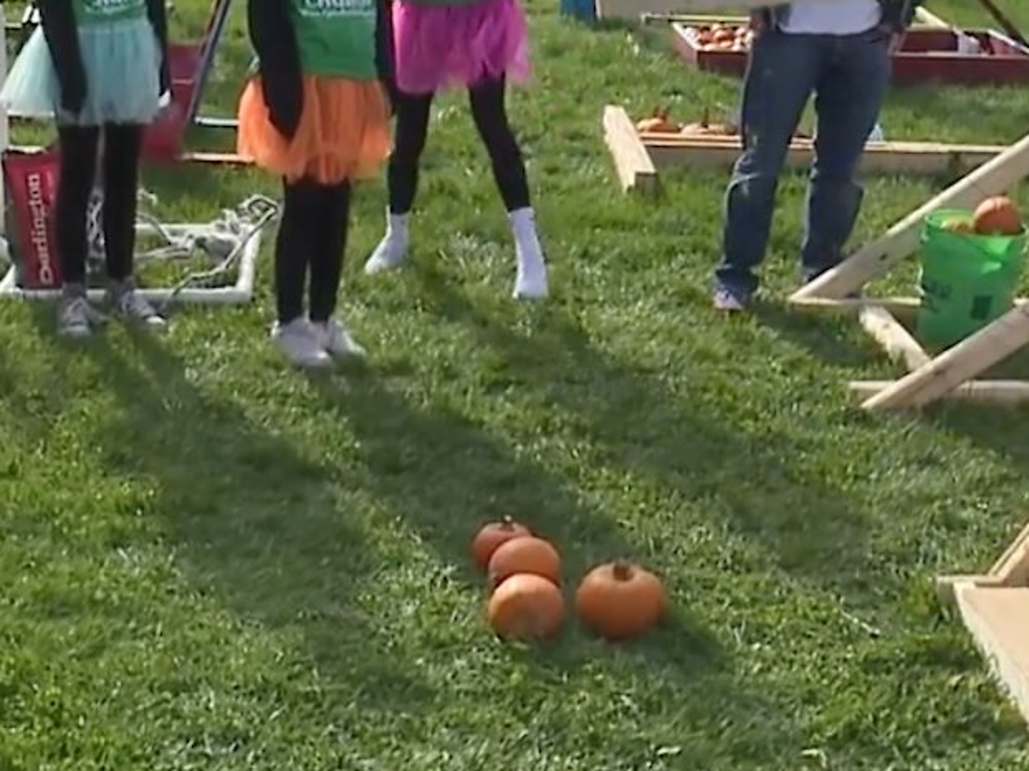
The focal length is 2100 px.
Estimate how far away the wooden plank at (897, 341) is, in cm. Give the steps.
Opposite edges: (861, 305), (919, 367)
True size ≈ 26.7 cm
Apparent size = √((919 − 861)² + (367 − 305)²) = 85 px
Distance from the camera = focal length × true size ÷ apparent size = 2100 × 26.7 ÷ 85 = 659.6 cm
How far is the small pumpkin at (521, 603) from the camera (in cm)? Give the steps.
Opposite edges: (486, 609), (566, 608)
True size ≈ 16.8 cm
Apparent size = √((566 − 486)² + (609 − 608)²) = 80 px
Distance from the camera = focal length × true size ÷ apparent size = 2100 × 16.8 ÷ 80 = 441.0 cm
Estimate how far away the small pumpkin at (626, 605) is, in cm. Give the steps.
Opposite edges: (573, 600), (667, 600)
True size ≈ 19.9 cm
Apparent size = 667 − 573 = 94 px
Distance from the camera = focal length × true size ÷ apparent size = 2100 × 19.9 ÷ 94 = 444.6 cm
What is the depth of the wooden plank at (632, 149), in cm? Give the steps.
Opposite edges: (612, 105), (643, 192)
True size ≈ 39.2 cm
Apparent size = √((643 − 612)² + (192 − 105)²) = 92 px
Distance from the camera = focal length × true size ÷ apparent size = 2100 × 39.2 ÷ 92 = 894.8 cm
